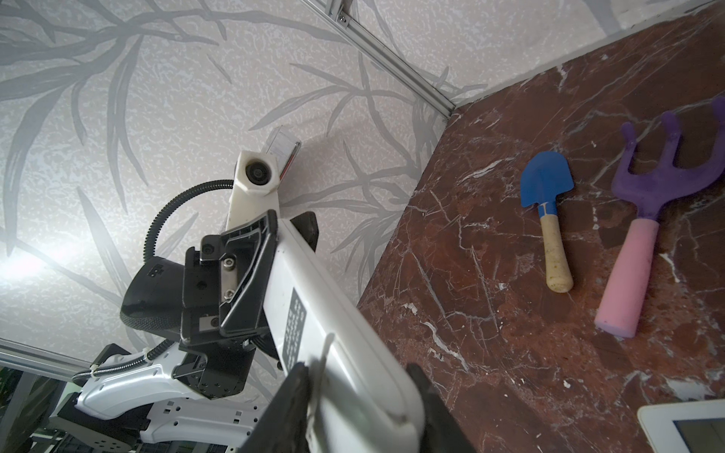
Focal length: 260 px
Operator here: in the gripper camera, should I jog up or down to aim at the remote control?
up
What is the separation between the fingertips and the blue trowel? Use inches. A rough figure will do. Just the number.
14
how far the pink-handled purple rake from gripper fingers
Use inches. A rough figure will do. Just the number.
12
